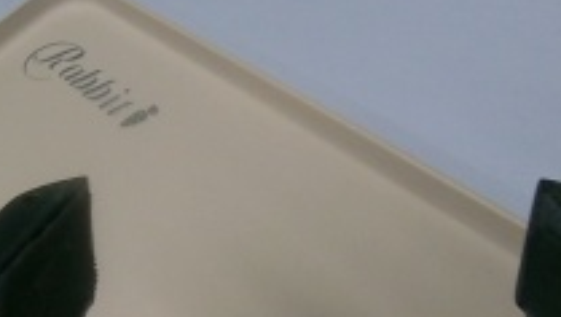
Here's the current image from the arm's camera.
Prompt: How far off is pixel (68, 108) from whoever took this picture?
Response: About 29.9 cm from the camera.

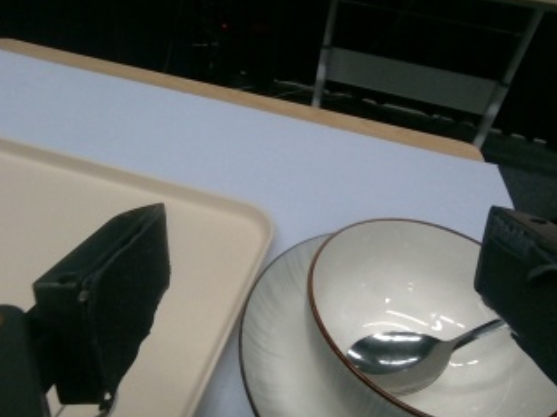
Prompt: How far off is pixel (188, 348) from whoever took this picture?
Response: About 21.6 cm from the camera.

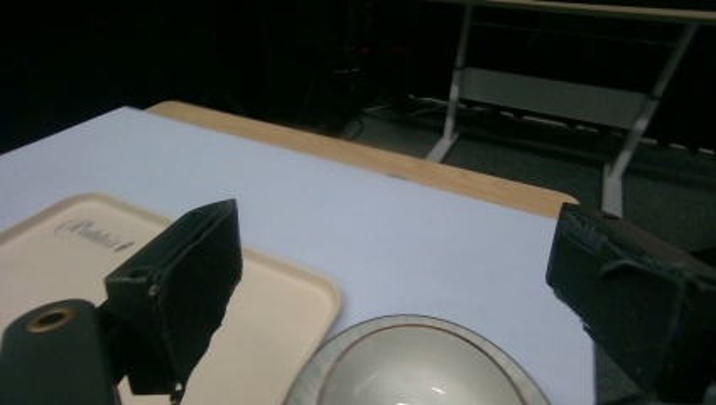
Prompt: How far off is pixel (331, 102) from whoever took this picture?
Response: About 186.7 cm from the camera.

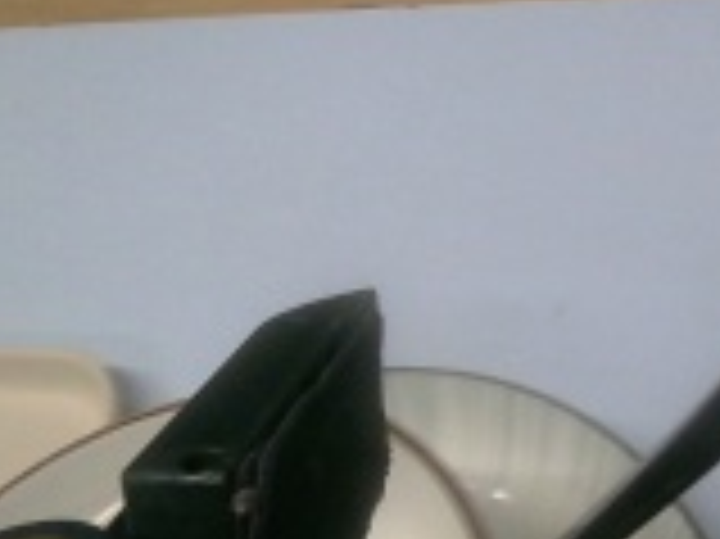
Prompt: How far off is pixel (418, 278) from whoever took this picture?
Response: About 31.3 cm from the camera.

